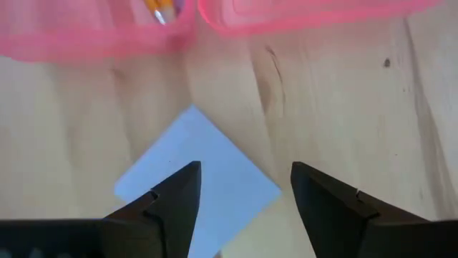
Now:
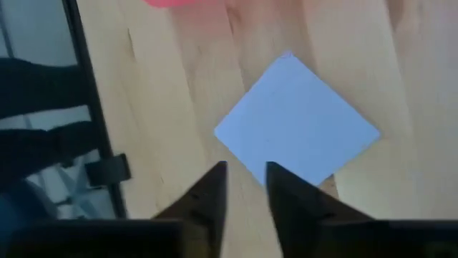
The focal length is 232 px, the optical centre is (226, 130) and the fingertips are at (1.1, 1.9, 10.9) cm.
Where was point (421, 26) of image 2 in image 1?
[285, 111]
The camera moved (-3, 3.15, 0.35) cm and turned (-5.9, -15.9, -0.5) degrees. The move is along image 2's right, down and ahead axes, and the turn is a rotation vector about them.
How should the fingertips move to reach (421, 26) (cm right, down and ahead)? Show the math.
Same point in image 1: (285, 111)
Lens distortion: small
Without the rotation = (285, 111) rotated by (5.9, 15.9, 0.5) degrees = (363, 84)
Parallax in x = 363 - 421 = -58 px
Pixels from centre = 363 - 226 = 137 px
Depth = (focal length × move right - pixels from centre × move ahead) / parallax = (232 × (-3) - 137 × 0.35) / (-58) = (-696 - 47.95) / (-58) = -743.95 / (-58) = 12.8 cm
Right of the camera ≈ 10.9 cm
Down from the camera ≈ -5.8 cm
Offset = (right, down, depth) - fingertips = (10.9, -5.8, 12.8) - (1.1, 1.9, 10.9) = (9.8, -7.7, 1.9) cm
Is that point where the fingertips would close? no
